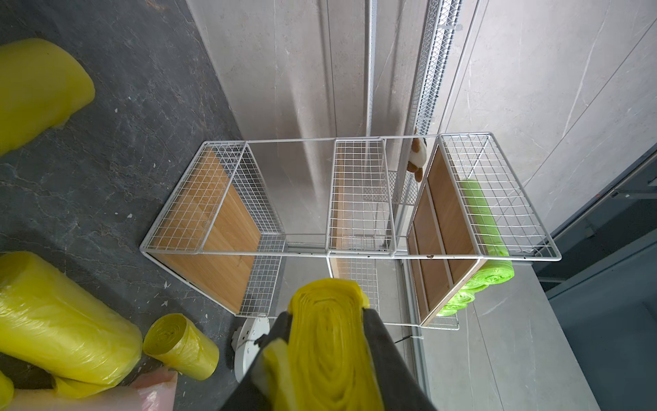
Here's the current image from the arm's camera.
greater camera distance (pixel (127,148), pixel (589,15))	Pixel (589,15).
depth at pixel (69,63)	7 inches.
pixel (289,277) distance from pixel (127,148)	29 inches.
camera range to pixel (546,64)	16 inches.
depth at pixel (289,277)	36 inches.
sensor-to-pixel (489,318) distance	30 inches.
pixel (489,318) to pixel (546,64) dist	28 inches.
